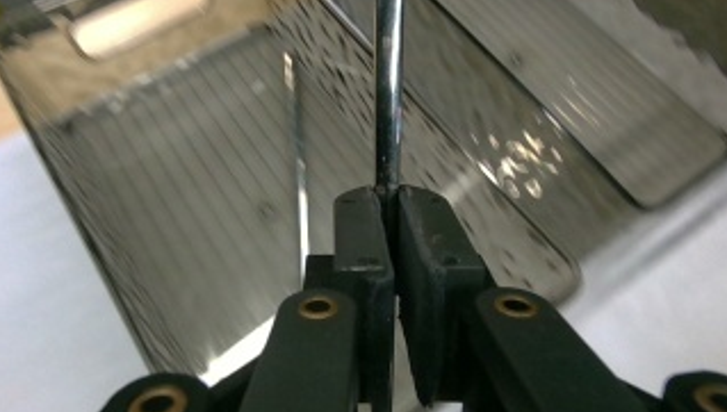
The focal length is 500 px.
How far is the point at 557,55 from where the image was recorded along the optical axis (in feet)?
1.121

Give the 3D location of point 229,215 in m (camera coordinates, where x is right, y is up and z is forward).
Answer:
(-0.076, -0.005, 0.277)

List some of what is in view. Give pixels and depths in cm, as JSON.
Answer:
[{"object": "shaft", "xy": [388, 58], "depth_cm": 8.7}]

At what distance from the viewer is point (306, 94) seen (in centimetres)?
31.4

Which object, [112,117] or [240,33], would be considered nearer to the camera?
[112,117]

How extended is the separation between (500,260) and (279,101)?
167mm

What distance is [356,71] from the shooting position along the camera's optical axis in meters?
0.261

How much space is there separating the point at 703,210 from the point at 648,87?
0.090 metres

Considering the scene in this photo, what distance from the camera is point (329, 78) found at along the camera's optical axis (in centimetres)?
29.7

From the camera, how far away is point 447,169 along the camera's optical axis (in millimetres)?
235

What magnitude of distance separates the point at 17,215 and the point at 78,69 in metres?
0.091

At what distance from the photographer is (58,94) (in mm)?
288

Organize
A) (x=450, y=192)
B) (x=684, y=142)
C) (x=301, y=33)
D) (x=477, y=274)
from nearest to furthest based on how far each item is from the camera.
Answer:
(x=477, y=274)
(x=450, y=192)
(x=301, y=33)
(x=684, y=142)

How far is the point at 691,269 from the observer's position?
0.923 ft

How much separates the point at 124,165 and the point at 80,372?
4.62 inches

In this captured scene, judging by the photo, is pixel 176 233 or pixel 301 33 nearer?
pixel 176 233

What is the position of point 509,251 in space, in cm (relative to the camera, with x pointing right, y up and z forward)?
(6.6, -2.1, 22.7)

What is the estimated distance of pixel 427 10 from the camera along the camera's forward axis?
0.867 ft
